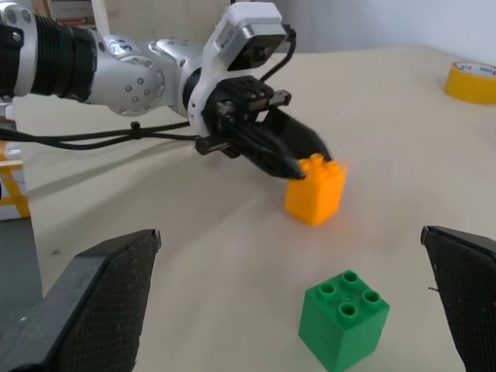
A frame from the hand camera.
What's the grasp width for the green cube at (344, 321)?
47 mm.
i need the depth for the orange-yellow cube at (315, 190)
285 mm.
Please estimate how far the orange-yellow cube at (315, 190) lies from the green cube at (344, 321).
121 mm.
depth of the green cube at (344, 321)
185 mm.
